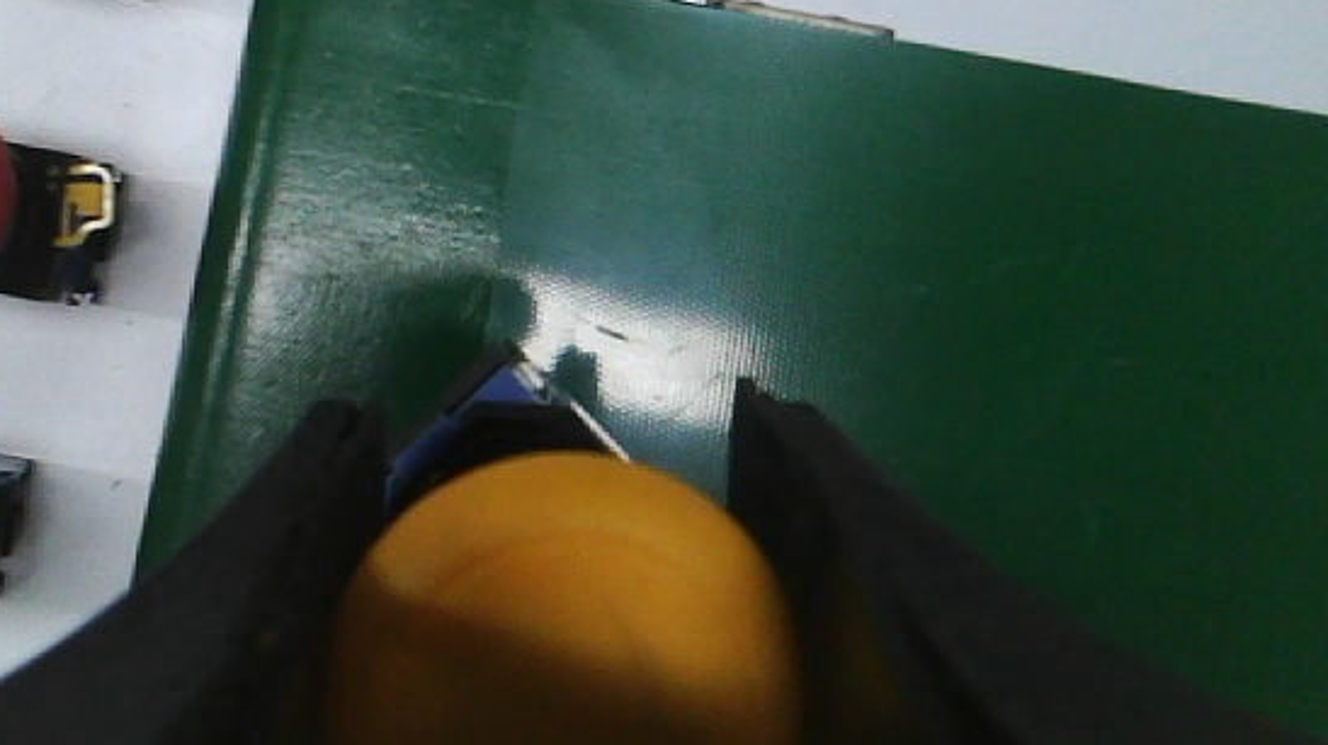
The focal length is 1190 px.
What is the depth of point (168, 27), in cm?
26.6
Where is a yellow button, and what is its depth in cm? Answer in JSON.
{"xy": [564, 641], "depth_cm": 9.4}
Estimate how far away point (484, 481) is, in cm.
10.3
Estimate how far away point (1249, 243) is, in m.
0.210
